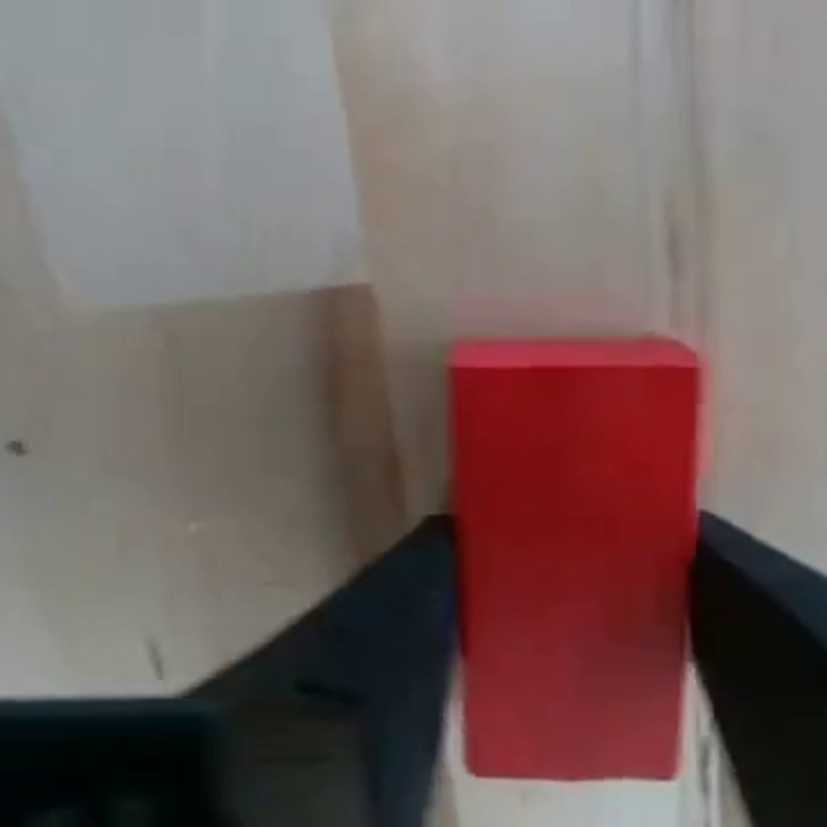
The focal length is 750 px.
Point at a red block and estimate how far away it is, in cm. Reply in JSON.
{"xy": [573, 410], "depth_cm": 8.3}
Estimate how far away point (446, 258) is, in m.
0.093
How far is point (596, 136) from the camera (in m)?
0.088
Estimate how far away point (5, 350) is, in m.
0.098
